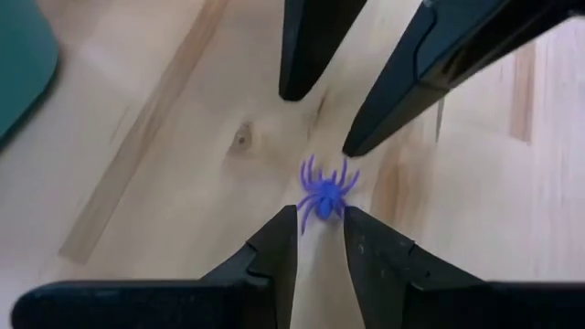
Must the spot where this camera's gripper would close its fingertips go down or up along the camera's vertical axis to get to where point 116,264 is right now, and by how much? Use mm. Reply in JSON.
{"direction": "down", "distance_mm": 18}

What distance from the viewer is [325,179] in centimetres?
12.7

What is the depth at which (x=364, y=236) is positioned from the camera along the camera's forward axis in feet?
0.27

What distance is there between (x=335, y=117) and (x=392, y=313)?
0.09 metres

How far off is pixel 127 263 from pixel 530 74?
210mm

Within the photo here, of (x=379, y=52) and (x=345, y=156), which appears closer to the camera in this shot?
(x=345, y=156)

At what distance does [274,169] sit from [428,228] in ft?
0.23

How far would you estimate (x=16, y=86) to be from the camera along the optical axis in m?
0.11

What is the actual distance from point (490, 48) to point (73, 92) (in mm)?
163

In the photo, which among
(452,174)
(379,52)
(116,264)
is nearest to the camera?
(116,264)

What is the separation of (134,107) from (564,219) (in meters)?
0.20

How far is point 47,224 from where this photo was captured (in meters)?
0.11

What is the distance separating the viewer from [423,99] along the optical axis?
90mm

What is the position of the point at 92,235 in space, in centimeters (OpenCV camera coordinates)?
(-7.8, 2.6, 11.3)

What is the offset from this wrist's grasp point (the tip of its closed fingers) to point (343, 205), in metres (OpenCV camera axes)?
(0.010, -0.003, 0.014)

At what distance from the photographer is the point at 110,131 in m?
0.13

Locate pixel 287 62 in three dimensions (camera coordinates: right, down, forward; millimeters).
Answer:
(-3, -41, 116)

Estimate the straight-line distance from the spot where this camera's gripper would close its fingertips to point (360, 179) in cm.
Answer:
2.9

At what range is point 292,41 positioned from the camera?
111 mm

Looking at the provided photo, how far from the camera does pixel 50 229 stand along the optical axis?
11.3cm

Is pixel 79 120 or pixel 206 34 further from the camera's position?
pixel 206 34

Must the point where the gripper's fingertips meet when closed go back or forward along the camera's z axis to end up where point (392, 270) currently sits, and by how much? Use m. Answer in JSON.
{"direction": "back", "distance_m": 0.044}

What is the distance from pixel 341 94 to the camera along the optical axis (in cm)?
14.2

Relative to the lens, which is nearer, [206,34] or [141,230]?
[141,230]

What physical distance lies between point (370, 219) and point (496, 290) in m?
0.06

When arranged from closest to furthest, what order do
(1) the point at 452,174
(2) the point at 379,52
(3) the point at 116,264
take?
(3) the point at 116,264 < (1) the point at 452,174 < (2) the point at 379,52

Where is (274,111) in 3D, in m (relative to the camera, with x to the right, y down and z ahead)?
(-0.009, -0.025, 0.136)
